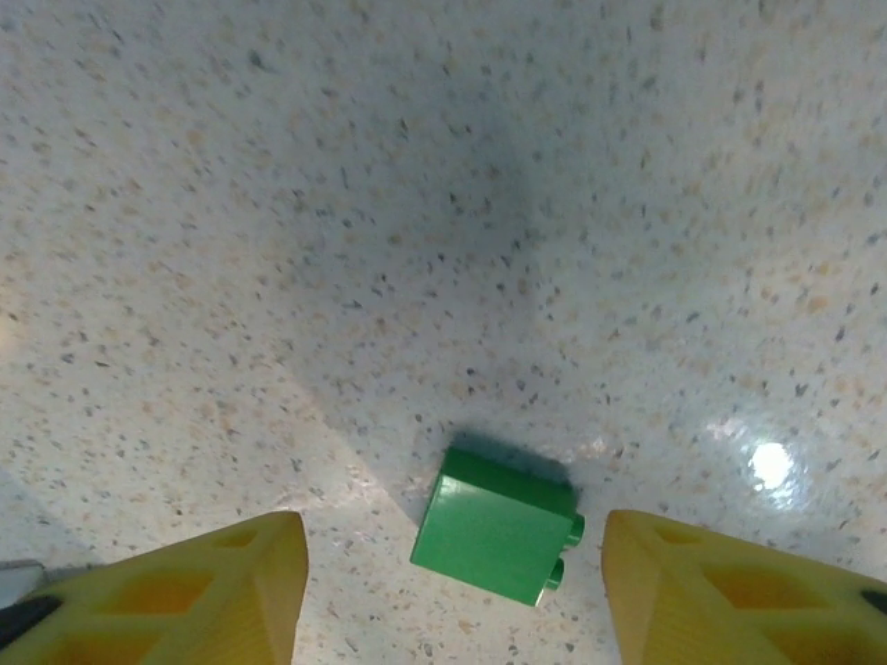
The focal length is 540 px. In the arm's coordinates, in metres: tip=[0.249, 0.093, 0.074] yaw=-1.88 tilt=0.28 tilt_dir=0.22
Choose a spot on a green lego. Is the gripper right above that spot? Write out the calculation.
Green lego: at (496, 527)
Going straight down, the gripper lands at: (484, 409)
Error right in the picture ≈ 0.004 m
Error up in the picture ≈ -0.028 m
Picture right, in the arm's axes = (cos(yaw), sin(yaw)) = (cos(-1.88), sin(-1.88)) = (-0.304, -0.953)
Picture up, in the arm's axes = (-sin(yaw), cos(yaw)) = (0.953, -0.304)
Move = error right × picture right + error up × picture up = 0.004 × (-0.304, -0.953) + (-0.028) × (0.953, -0.304) = (-0.028, 0.005) m
Goal = tip + move = (0.249, 0.093) + (-0.028, 0.005) = (0.221, 0.098) m
Distance to move = √((-0.028)² + 0.005²) = 0.028 m
Lined up (within 0.02 m)? 0.028 ≥ 0.02, so no
